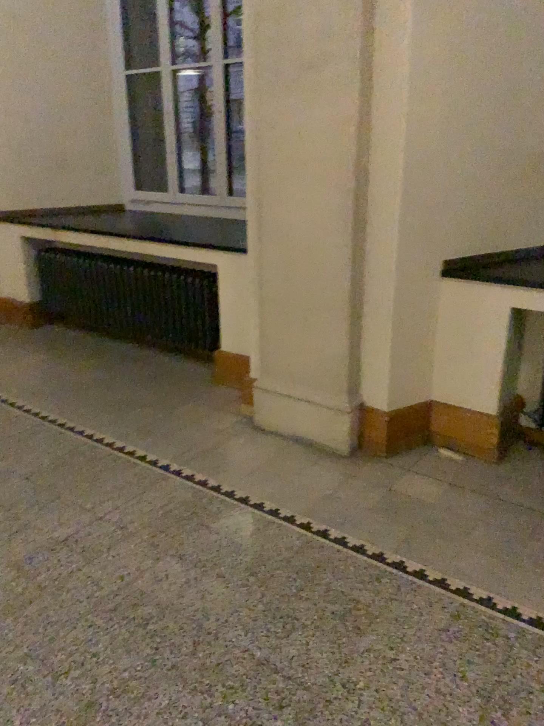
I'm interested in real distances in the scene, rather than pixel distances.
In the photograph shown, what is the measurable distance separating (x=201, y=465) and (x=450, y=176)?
179 cm

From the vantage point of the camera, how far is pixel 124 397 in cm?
370

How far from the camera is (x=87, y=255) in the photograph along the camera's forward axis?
451cm

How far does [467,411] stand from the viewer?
303 centimetres

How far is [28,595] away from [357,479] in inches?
57.3

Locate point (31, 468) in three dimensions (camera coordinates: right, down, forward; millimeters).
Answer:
(-1164, 548, 2932)

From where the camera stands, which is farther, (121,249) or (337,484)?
(121,249)

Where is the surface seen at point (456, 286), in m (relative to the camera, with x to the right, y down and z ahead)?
(0.87, -0.32, 2.84)

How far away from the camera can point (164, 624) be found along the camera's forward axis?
197cm

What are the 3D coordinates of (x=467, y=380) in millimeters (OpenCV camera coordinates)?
(972, 123, 2984)

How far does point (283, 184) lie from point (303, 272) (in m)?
0.42

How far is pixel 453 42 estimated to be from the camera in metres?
2.54

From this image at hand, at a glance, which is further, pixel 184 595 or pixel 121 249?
pixel 121 249

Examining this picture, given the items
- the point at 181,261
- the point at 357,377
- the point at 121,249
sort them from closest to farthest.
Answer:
the point at 357,377 → the point at 181,261 → the point at 121,249

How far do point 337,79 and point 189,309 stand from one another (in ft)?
6.41

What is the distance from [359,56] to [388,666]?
2262 mm

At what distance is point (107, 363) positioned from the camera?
4.25 metres

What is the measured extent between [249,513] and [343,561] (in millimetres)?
483

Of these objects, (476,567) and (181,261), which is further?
(181,261)

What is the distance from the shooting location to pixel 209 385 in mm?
3877

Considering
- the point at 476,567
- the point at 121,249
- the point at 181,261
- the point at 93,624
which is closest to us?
the point at 93,624

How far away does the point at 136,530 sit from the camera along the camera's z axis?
8.04 ft

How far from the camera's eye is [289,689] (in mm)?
1732
